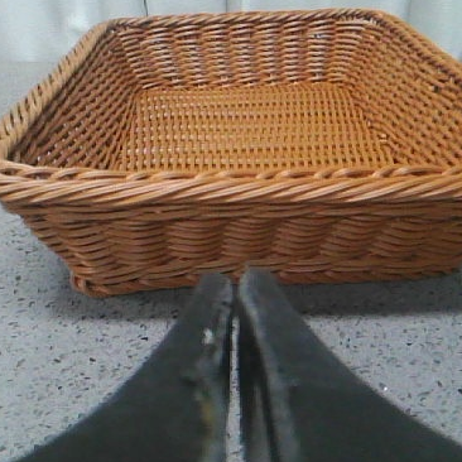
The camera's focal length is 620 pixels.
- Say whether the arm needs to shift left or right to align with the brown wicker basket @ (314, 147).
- Right
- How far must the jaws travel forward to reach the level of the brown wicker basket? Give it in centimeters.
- ~27.9 cm
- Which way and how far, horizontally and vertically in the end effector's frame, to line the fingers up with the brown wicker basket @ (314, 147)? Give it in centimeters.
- Right 5.8 cm and down 5.4 cm
